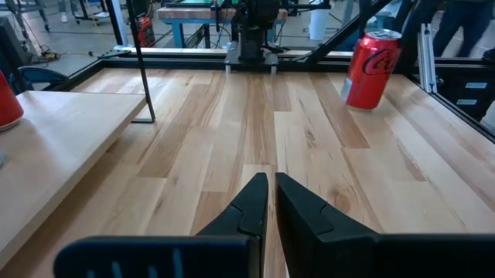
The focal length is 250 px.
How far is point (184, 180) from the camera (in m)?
0.29
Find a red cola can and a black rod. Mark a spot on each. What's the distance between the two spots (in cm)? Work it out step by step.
Red cola can: at (377, 52), depth ≈ 38.0 cm
Black rod: at (150, 103), depth ≈ 39.0 cm
Gap across the image ≈ 35.8 cm
Depth gap = 39.0 - 38.0 = 1.0 cm
Straight-line distance = √(gap across the image² + depth gap²) = √(35.8² + 1.0²) = 35.8 cm
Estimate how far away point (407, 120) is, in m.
0.41
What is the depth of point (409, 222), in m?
0.25
